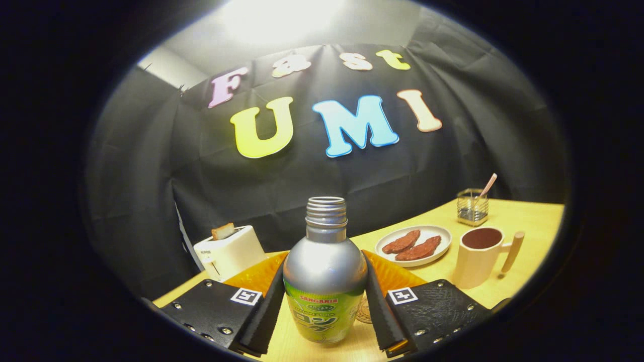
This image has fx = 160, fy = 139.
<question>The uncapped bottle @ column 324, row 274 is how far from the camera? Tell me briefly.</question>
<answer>Somewhere near 8.9 centimeters.</answer>
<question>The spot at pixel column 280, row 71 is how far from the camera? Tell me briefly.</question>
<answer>Somewhere near 68.1 centimeters.</answer>
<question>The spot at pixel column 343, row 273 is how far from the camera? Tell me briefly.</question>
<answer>Somewhere near 9.1 centimeters.</answer>
